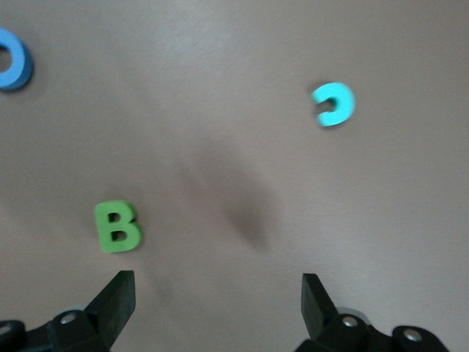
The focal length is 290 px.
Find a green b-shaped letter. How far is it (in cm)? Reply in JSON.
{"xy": [119, 232], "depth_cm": 17.8}
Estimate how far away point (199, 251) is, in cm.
18.4
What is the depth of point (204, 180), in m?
0.18
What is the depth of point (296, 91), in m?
0.18
